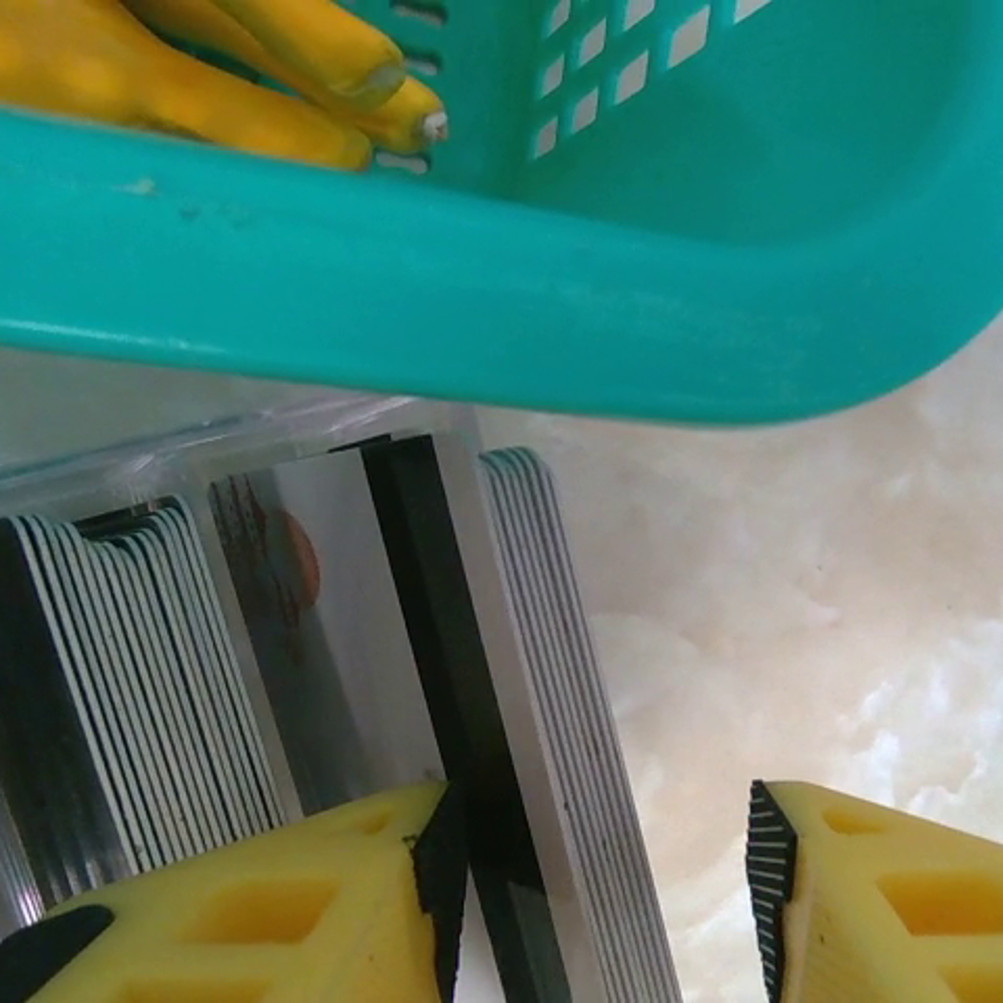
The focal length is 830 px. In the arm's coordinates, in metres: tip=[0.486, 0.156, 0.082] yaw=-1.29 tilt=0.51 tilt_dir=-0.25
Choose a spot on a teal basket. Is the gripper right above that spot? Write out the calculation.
Teal basket: at (565, 272)
Spot straight below the gripper: (611, 821)
Error right in the image ≈ -0.012 m
Error up in the image ≈ 0.052 m
Image right, in the arm's axes = (cos(yaw), sin(yaw)) = (cos(-1.29), sin(-1.29)) = (0.277, -0.961)
Image up, in the arm's axes = (-sin(yaw), cos(yaw)) = (0.961, 0.277)
Move = error right × image right + error up × image up = -0.012 × (0.277, -0.961) + 0.052 × (0.961, 0.277) = (0.047, 0.026) m
Target = tip + move = (0.486, 0.156) + (0.047, 0.026) = (0.533, 0.182) m
Length of the move = √(0.047² + 0.026²) = 0.054 m
Lined up (within 0.02 m)? 0.054 ≥ 0.02, so no
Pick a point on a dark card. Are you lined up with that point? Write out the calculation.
Dark card: at (429, 625)
Spot straight below the gripper: (611, 821)
Error right in the image ≈ -0.020 m
Error up in the image ≈ 0.022 m
Image right, in the arm's axes = (cos(yaw), sin(yaw)) = (cos(-1.29), sin(-1.29)) = (0.277, -0.961)
Image up, in the arm's axes = (-sin(yaw), cos(yaw)) = (0.961, 0.277)
Move = error right × image right + error up × image up = -0.020 × (0.277, -0.961) + 0.022 × (0.961, 0.277) = (0.016, 0.025) m
Target = tip + move = (0.486, 0.156) + (0.016, 0.025) = (0.502, 0.181) m
Length of the move = √(0.016² + 0.025²) = 0.030 m
Lined up (within 0.02 m)? 0.030 ≥ 0.02, so no
